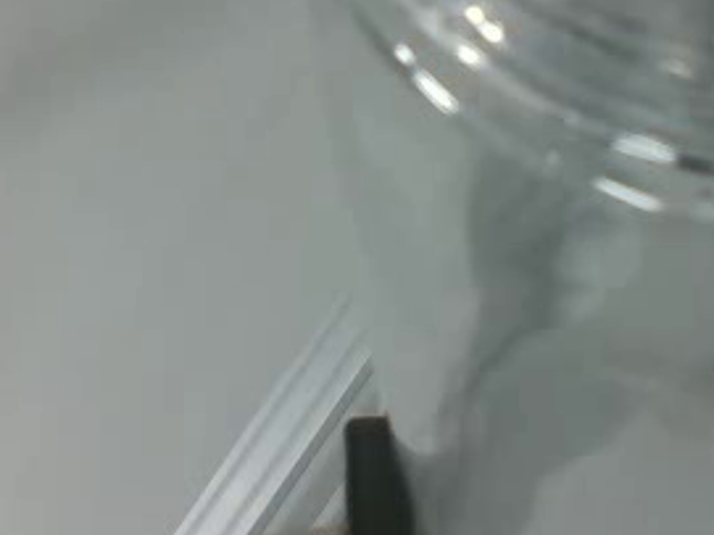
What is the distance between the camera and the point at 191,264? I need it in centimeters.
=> approximately 119.2 centimeters
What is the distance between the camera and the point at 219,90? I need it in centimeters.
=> approximately 125.2 centimeters
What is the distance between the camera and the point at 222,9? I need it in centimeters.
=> approximately 129.1 centimeters
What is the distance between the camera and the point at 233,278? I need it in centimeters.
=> approximately 115.5 centimeters
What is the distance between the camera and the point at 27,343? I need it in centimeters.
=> approximately 128.3 centimeters
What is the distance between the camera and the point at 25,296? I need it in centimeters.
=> approximately 131.1 centimeters
